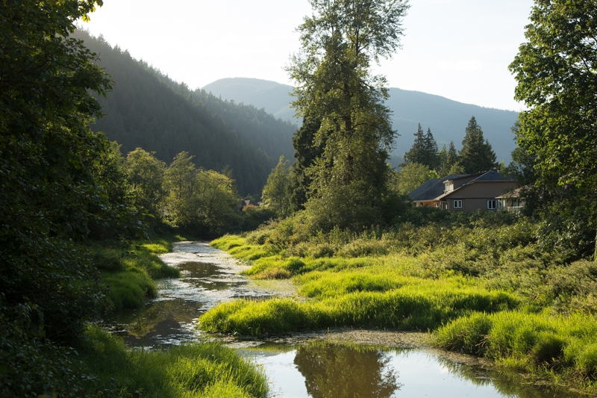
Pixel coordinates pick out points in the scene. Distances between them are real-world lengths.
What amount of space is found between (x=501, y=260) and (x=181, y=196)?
2677 inches

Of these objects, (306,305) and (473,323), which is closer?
(473,323)

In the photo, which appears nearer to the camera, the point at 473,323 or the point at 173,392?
the point at 173,392

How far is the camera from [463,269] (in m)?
17.3

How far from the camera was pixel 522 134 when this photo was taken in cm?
2153

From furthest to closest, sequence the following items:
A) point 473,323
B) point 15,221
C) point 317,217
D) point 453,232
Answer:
point 317,217 → point 453,232 → point 473,323 → point 15,221

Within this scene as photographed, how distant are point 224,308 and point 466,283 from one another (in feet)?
27.6

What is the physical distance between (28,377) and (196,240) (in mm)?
65366

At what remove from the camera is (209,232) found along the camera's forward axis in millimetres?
72875

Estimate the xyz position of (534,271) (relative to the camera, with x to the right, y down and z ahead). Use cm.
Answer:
(729, 223, 1393)

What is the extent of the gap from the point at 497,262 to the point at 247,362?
1188 centimetres

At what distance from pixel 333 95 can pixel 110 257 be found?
20.2 m

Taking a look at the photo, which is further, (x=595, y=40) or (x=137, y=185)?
(x=137, y=185)

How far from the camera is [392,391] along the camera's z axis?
7.93 meters

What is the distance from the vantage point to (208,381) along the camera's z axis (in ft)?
24.3

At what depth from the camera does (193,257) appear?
3416 centimetres

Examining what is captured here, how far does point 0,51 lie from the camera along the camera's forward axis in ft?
17.7

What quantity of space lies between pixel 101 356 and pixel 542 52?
17.6 metres

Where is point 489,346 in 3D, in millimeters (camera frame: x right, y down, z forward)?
(4094, 3173, 9695)

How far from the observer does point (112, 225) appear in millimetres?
6195

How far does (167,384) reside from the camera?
6.91 m

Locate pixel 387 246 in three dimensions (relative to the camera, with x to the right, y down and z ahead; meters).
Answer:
(4.79, 2.57, 24.27)

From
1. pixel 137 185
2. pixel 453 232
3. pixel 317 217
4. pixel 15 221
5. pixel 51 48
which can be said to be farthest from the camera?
pixel 137 185
